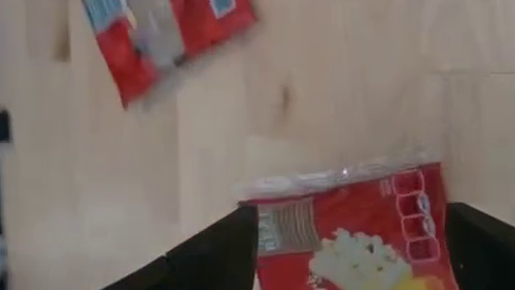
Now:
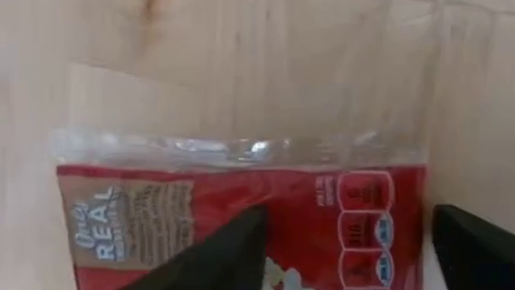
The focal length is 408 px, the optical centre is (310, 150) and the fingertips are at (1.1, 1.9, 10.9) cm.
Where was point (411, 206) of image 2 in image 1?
[436, 186]
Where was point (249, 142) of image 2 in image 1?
[340, 169]
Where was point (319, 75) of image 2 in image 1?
[382, 123]
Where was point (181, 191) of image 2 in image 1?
[307, 203]
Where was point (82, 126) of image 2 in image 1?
[251, 174]
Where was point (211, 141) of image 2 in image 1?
[320, 172]
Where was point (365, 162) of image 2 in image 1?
[405, 167]
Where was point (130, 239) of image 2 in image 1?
[281, 235]
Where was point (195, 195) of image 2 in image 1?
[314, 204]
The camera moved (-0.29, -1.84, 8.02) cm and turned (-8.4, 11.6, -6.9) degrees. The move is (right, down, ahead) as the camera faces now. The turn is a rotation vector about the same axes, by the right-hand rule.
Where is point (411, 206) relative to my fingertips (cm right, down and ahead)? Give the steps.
In image 1: (436, 186)
Lens distortion: small
Without the rotation = (436, 186) rotated by (8.4, -11.6, 6.9) degrees = (348, 135)
Shift in y = 135 - 206 = -71 px
Pixels from centre = 135 - 150 = -15 px
Depth = (focal length * move down - pixels from centre * move ahead) / shift = (408 * (-1.84) - (-15) * 8.02) / (-71) = (-750.72 - (-120.3)) / (-71) = -630.42 / (-71) = 8.9 cm
Right of the camera = (x - centre x) * depth / focal length = (411 - 310) * 8.9 / 408 = 2.2 cm
Down from the camera = (y - centre y) * depth / focal length = (206 - 150) * 8.9 / 408 = 1.2 cm
From the fingertips = (right, down, depth) - fingertips = (2.2, 1.2, 8.9) - (1.1, 1.9, 10.9) = (1.1, -0.7, -2.0) cm
If I closed now, would that point be between the fingertips? maybe
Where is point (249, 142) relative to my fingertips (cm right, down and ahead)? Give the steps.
In image 1: (340, 169)
Lens distortion: small
Without the rotation = (340, 169) rotated by (8.4, -11.6, 6.9) degrees = (258, 107)
Shift in y = 107 - 142 = -35 px
Pixels from centre = 107 - 150 = -43 px
Depth = (focal length * move down - pixels from centre * move ahead) / shift = (408 * (-1.84) - (-43) * 8.02) / (-35) = (-750.72 - (-344.86)) / (-35) = -405.86 / (-35) = 11.6 cm
Right of the camera = (x - centre x) * depth / focal length = (249 - 310) * 11.6 / 408 = -1.7 cm
Down from the camera = (y - centre y) * depth / focal length = (142 - 150) * 11.6 / 408 = -0.2 cm
From the fingertips = (right, down, depth) - fingertips = (-1.7, -0.2, 11.6) - (1.1, 1.9, 10.9) = (-2.8, -2.1, 0.7) cm
If I closed now, would that point be between the fingertips? maybe
